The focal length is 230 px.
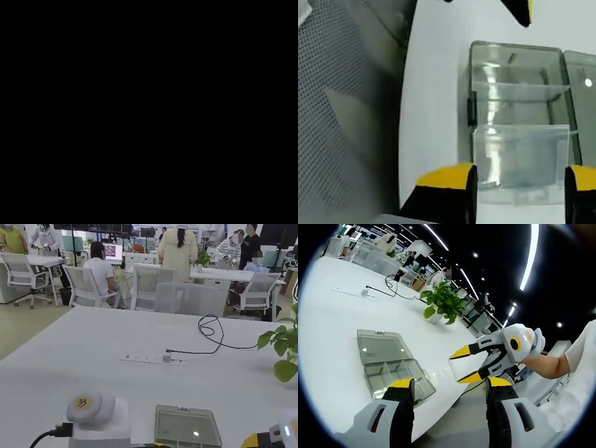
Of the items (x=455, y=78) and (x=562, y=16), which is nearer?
(x=455, y=78)

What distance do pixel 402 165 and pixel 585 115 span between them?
231 millimetres

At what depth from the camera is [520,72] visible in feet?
0.970

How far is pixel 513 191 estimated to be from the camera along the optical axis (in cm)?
21.4

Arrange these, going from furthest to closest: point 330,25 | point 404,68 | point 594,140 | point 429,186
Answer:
point 404,68 > point 594,140 > point 330,25 > point 429,186

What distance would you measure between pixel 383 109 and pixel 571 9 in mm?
348

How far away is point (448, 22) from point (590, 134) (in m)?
0.251

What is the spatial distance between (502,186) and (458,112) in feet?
0.349

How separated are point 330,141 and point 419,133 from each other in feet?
0.354

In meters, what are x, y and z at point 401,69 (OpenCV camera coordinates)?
(-0.067, -0.057, 0.323)

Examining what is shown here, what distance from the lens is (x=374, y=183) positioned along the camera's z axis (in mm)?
246

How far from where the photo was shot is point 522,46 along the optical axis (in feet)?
0.844

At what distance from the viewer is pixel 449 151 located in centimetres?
26.9

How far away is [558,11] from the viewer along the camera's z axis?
331mm

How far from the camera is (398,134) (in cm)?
27.5

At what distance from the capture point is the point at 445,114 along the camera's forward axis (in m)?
0.282

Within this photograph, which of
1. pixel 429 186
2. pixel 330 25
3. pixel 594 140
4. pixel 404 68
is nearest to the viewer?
pixel 429 186

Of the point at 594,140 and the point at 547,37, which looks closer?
the point at 594,140

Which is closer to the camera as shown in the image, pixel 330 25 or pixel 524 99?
pixel 330 25

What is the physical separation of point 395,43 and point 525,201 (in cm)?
26.2

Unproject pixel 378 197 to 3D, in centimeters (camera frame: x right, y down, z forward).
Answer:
(-8.3, 9.7, 24.4)

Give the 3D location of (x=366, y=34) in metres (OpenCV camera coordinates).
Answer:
(-0.106, -0.088, 0.266)

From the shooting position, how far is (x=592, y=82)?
0.265 m
